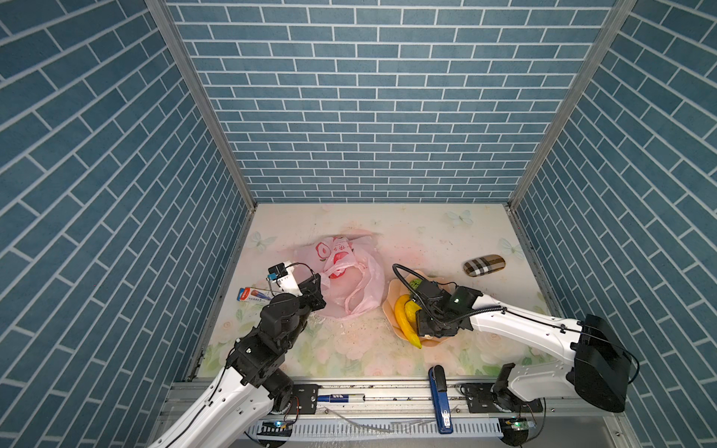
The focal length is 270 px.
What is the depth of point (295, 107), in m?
0.928
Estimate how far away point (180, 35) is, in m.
0.770
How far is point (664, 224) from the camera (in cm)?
62.7
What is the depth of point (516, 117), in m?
0.963
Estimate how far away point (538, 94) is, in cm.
90.3
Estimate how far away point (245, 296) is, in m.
0.933
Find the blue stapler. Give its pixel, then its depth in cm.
(437, 373), 76.4 cm
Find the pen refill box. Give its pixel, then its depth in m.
(243, 293), 0.941 m
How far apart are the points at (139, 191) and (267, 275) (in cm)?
38.5
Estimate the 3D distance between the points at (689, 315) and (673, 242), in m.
0.156
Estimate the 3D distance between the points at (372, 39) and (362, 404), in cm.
101.3
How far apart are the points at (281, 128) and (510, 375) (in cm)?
102.1
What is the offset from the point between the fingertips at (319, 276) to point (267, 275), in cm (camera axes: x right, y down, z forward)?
-9.2, -2.4, -12.7
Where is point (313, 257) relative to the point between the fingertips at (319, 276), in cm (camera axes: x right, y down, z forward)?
-5.5, -3.4, 17.6
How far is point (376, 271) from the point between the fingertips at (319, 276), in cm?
20.3
